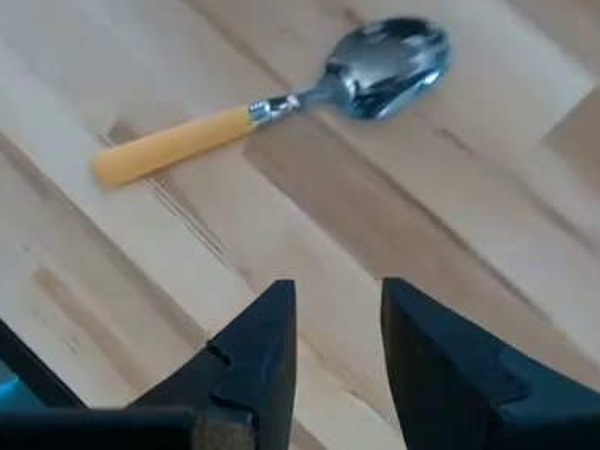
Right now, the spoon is 0.155 meters from the gripper tips.
